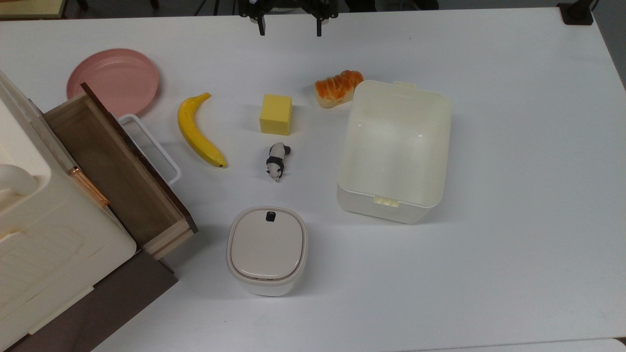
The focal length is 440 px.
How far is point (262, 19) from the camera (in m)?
0.701
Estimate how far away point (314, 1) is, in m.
0.661
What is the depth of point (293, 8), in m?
0.658
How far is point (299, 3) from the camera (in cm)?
63.6
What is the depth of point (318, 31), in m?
0.702
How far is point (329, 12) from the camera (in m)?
0.661
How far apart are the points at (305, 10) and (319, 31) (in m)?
0.055
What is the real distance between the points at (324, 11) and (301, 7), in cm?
4.0
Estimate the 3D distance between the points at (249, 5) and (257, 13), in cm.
2.0
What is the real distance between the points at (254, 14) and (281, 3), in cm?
5.0
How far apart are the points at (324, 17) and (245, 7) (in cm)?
12.0
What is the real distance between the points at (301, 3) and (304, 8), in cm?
1.3
